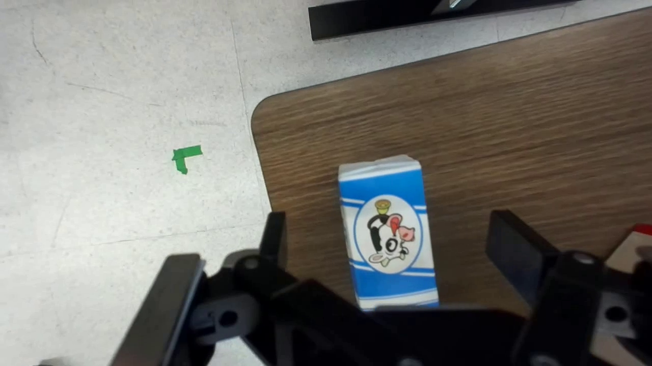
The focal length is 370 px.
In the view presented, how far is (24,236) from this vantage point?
94.7 cm

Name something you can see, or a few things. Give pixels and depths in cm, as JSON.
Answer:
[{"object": "tabletop", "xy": [509, 127], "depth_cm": 20.1}, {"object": "milk carton", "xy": [390, 232], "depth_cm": 16.9}]

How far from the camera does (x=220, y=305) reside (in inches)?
4.33

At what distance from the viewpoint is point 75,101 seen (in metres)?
0.892

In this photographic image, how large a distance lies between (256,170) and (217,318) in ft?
2.626

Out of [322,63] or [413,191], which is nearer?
[413,191]

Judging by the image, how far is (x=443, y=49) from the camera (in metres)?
0.828

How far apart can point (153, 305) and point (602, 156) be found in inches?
8.86

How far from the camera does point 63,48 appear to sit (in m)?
0.873

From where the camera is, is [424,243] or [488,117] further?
[488,117]

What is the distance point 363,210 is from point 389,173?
2.0 centimetres

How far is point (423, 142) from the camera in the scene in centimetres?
20.5

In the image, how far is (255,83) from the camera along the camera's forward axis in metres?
0.864

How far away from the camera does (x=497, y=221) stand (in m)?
0.153

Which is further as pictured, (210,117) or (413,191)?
(210,117)

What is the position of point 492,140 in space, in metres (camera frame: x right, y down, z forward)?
(0.090, -0.024, 0.203)

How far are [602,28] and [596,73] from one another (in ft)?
0.074

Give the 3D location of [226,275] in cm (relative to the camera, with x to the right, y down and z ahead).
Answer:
(-3.1, 2.8, 11.4)
